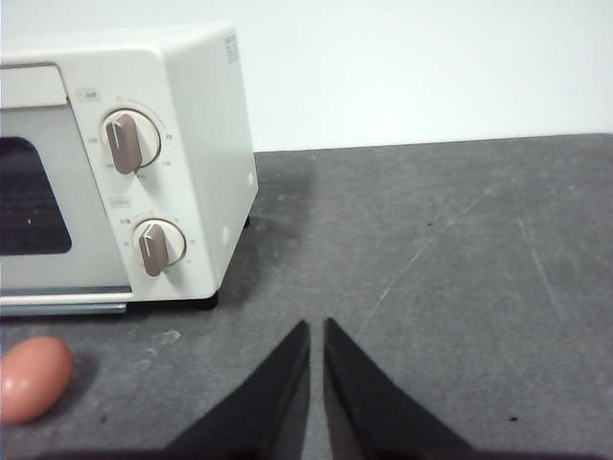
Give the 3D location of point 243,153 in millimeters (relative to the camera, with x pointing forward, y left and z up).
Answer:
(430, 70, 75)

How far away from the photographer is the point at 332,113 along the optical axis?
693 mm

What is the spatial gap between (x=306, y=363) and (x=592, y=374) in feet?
0.847

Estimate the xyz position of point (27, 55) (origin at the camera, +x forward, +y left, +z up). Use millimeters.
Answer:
(251, 167, 101)

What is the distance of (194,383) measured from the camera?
291mm

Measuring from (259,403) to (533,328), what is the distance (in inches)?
11.62

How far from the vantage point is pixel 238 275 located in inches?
15.81

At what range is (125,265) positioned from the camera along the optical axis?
0.316 meters

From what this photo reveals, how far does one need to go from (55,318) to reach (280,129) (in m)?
0.450

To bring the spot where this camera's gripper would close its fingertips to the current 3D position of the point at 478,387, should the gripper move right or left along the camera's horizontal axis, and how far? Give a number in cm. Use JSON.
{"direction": "right", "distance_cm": 10.2}

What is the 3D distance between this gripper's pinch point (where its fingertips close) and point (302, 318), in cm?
22.3

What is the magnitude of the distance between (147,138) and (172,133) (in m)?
0.016

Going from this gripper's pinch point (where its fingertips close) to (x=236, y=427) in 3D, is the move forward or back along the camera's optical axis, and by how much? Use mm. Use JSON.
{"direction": "back", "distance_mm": 52}

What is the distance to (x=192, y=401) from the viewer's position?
0.913 feet

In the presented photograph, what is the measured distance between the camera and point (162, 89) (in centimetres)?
25.5

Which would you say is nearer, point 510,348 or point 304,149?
point 510,348

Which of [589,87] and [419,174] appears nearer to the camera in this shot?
[419,174]

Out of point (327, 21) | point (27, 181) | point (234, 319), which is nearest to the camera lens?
point (27, 181)

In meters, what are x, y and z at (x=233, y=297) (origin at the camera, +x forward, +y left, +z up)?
(0.372, 0.070, -0.059)

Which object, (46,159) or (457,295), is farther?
(457,295)

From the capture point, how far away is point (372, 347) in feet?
1.013

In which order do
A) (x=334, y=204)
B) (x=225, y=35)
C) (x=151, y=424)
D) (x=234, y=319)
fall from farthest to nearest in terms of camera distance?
(x=334, y=204) → (x=225, y=35) → (x=234, y=319) → (x=151, y=424)

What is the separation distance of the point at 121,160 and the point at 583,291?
354mm

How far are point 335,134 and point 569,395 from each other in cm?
52.8

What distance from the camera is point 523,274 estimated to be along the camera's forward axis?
374 mm

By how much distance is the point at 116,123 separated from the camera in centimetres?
25.1

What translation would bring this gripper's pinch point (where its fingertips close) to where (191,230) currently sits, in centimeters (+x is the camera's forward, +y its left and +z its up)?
(17.7, 8.6, 2.8)
